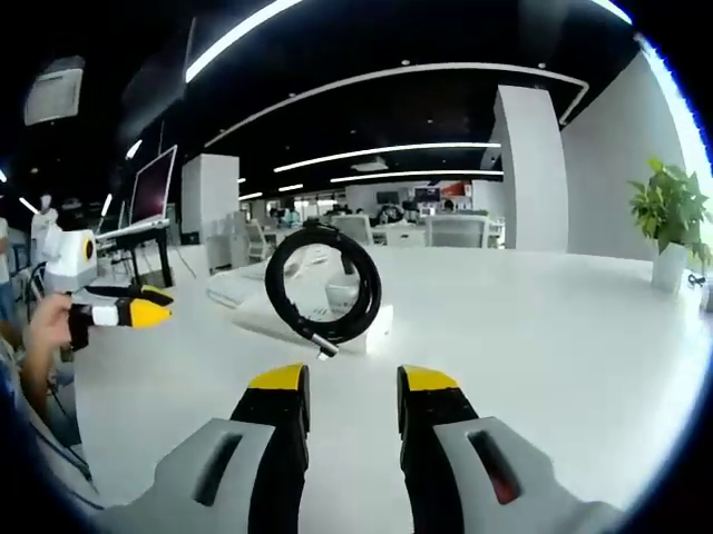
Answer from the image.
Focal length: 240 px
Question: Which one is deeper in the image, point (372, 415) or point (313, 88)?
Answer: Point (313, 88) is farther.

Question: Next: point (277, 347) or point (198, 236), which is closer to the camera?
Answer: Point (277, 347) is closer to the camera.

Question: At what distance from the camera does point (553, 276) appear? Measure in feet.
Answer: 1.4 ft from the camera.

Question: Distance of point (364, 227) from the lens? Measure in feet.
Answer: Roughly 8.0 ft from the viewpoint.

